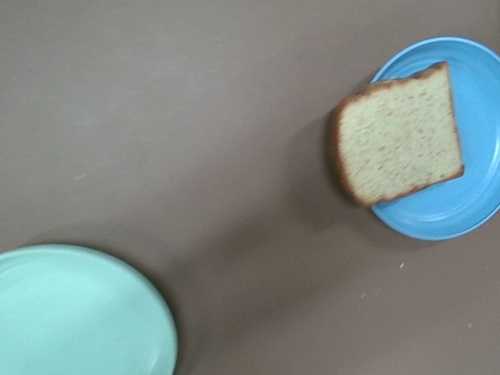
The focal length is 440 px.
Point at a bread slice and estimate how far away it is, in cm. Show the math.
Position in the image: (395, 141)
Opposite edges: (381, 82), (415, 192)
Size in pixels = √((415 - 381)² + (192 - 82)²) = 115 px
True size ≈ 10.9 cm
Distance = focal length · true size / size in pixels = 440 · 10.9 / 115 = 41.7 cm
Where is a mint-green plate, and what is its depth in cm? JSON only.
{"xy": [63, 336], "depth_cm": 39.9}
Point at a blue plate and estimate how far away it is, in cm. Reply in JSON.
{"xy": [491, 108], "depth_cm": 46.0}
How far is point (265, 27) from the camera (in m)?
0.39
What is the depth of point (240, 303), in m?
0.45
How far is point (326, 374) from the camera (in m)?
0.49
